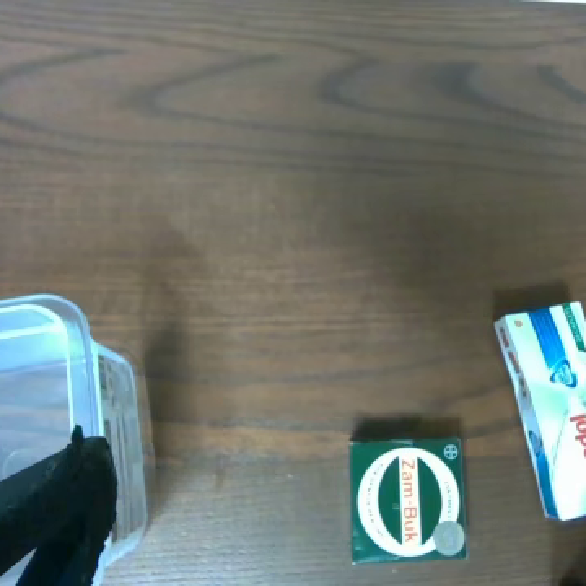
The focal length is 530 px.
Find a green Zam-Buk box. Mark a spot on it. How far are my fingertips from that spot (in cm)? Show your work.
Where the fingertips would meet: pixel (373, 484), depth ≈ 9.5 cm
Green Zam-Buk box: pixel (406, 472), depth ≈ 29.0 cm
Ahead = object depth − fingertip depth = 29.0 − 9.5 = 19.5 cm
Right of the fingertips ≈ 1.8 cm
Down from the fingertips ≈ 6.5 cm
Straight-line distance = √(ahead² + right² + down²) = √(19.5² + 1.8² + 6.5²) = 20.6 cm
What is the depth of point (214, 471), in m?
0.31
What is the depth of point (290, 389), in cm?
32.2
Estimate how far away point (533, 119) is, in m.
0.39
